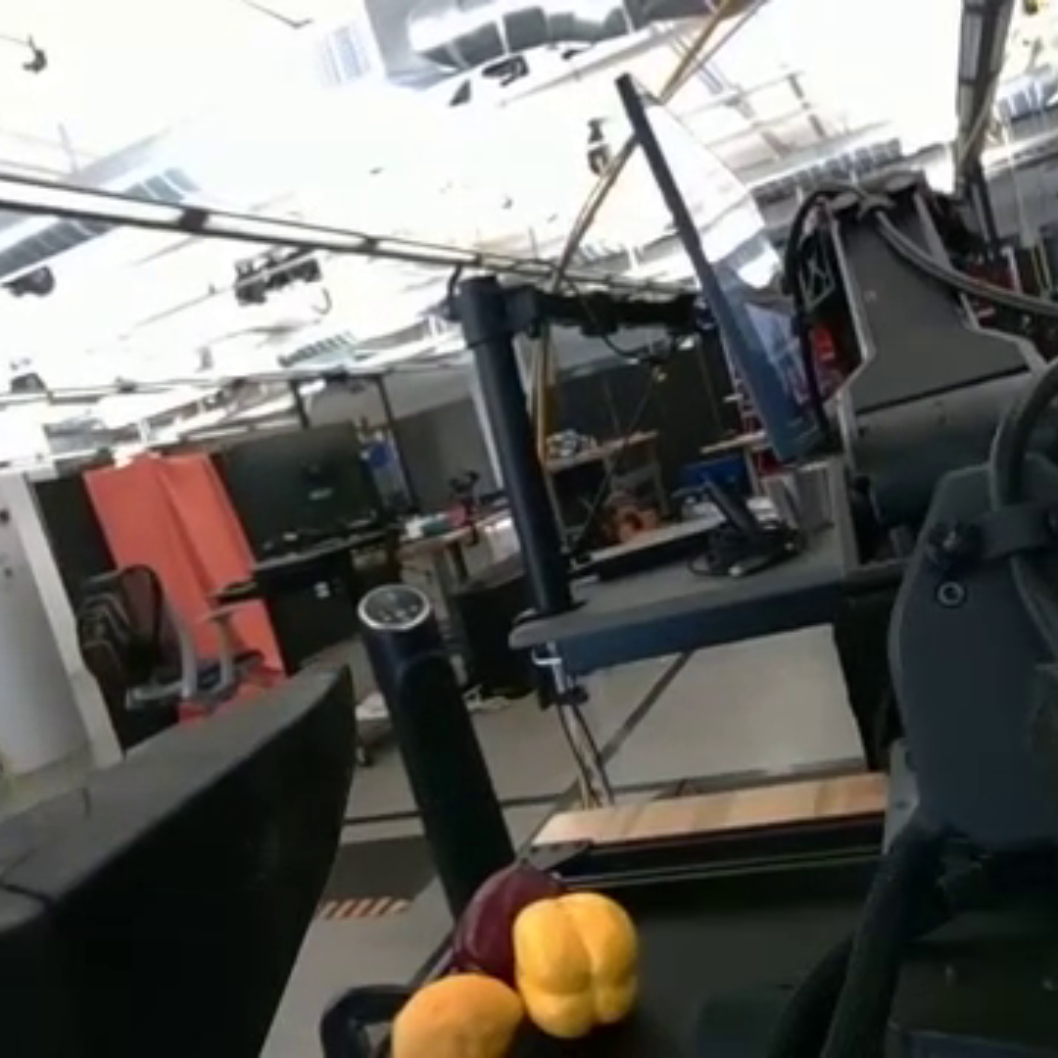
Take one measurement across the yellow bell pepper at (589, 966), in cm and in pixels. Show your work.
True size ≈ 7.1 cm
Endpoints: (515, 966), (636, 966)
Size in pixels = 636 - 515 = 121 px
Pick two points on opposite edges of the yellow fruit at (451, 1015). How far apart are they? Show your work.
True size ≈ 7.2 cm
Endpoints: (398, 1015), (521, 1015)
Size in pixels = 521 - 398 = 123 px
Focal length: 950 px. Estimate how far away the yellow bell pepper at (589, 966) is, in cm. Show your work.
Depth = focal length · true size / size in pixels = 950 · 7.1 / 121 = 55.7 cm
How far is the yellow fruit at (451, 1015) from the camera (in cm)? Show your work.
Depth = focal length · true size / size in pixels = 950 · 7.2 / 123 = 55.6 cm
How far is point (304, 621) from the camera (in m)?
4.76
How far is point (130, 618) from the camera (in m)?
4.69
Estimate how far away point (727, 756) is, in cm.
316.2
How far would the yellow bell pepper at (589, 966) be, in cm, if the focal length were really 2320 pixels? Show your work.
Depth = focal length · true size / size in pixels = 2320 · 7.1 / 121 = 136.1 cm
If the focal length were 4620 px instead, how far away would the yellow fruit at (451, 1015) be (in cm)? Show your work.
Depth = focal length · true size / size in pixels = 4620 · 7.2 / 123 = 270.4 cm
